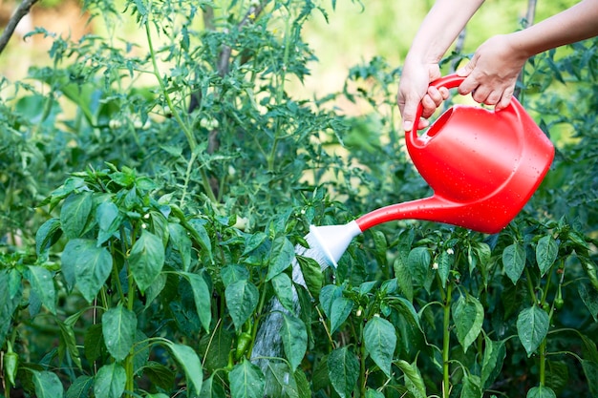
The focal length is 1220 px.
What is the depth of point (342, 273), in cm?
239.4
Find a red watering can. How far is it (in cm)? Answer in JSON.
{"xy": [462, 172], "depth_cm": 230.3}
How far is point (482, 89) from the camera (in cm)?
232.0
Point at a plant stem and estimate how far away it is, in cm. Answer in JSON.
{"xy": [179, 117], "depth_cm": 267.3}
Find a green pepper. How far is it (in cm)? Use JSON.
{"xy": [10, 365], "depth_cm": 205.2}
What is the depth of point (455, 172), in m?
2.307
